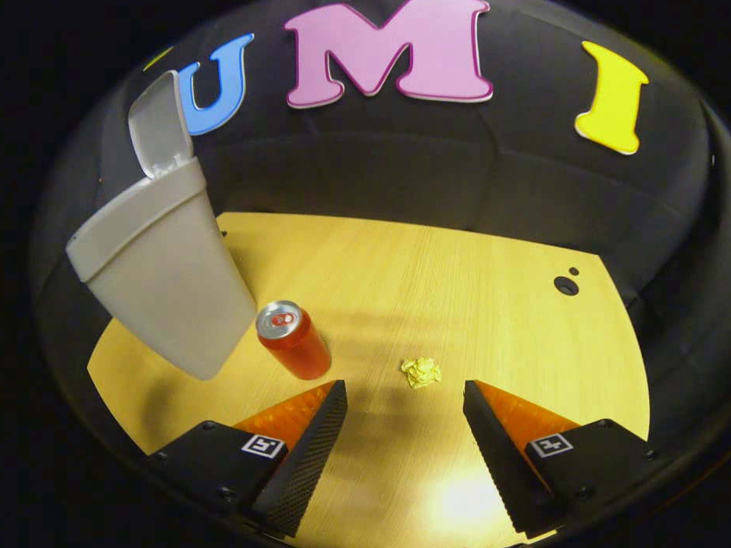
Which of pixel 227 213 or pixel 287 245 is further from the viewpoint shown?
pixel 227 213

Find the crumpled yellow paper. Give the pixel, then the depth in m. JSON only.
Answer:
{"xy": [422, 372], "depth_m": 0.278}

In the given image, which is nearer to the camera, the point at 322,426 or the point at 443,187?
the point at 322,426

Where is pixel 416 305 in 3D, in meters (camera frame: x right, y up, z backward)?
(0.078, -0.055, -0.374)

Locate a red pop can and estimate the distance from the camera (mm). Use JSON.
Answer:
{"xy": [293, 340], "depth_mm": 225}

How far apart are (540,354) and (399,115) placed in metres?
0.483

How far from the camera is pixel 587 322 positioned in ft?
0.977

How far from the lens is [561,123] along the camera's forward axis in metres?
0.236

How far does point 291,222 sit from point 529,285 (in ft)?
1.863

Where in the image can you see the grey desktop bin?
[158, 282]

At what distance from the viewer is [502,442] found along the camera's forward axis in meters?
0.065

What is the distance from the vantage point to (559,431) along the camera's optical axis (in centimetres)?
5.8

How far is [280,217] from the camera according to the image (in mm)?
647

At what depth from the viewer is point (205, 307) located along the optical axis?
276 millimetres

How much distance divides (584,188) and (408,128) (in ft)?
1.185

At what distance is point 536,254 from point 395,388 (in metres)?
0.427

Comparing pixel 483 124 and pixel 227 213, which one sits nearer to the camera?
pixel 483 124

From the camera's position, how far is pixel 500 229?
48.6 cm

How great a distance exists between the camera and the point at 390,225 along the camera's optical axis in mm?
563

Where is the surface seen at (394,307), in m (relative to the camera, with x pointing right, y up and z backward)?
(0.043, -0.058, -0.376)

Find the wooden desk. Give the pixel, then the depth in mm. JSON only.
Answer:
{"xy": [439, 266], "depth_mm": 439}
